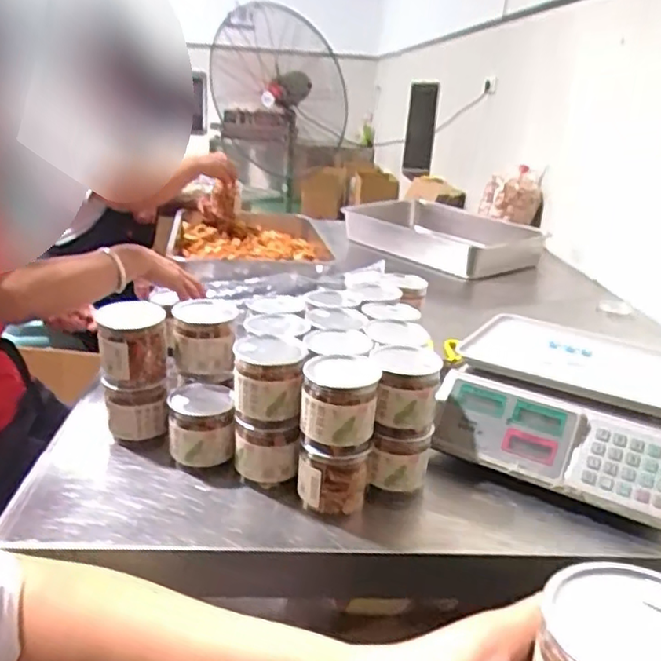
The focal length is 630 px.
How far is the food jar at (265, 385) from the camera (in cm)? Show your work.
Endpoints: (270, 335), (270, 423)
Physical size ≈ 10.8 cm
Apparent size = 423 − 335 = 88 px
Distance from the camera = focal length × physical size ÷ apparent size = 630 × 10.8 ÷ 88 = 77.3 cm
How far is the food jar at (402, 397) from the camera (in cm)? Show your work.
Endpoints: (403, 346), (403, 437)
Physical size ≈ 11.2 cm
Apparent size = 437 − 346 = 91 px
Distance from the camera = focal length × physical size ÷ apparent size = 630 × 11.2 ÷ 91 = 77.5 cm
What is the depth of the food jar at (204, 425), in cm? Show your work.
Endpoints: (200, 382), (200, 468)
Physical size ≈ 11.1 cm
Apparent size = 468 − 382 = 86 px
Distance from the camera = focal length × physical size ÷ apparent size = 630 × 11.1 ÷ 86 = 81.3 cm
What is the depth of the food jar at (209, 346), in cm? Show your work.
Endpoints: (204, 298), (204, 382)
Physical size ≈ 11.6 cm
Apparent size = 382 − 298 = 84 px
Distance from the camera = focal length × physical size ÷ apparent size = 630 × 11.6 ÷ 84 = 87.0 cm
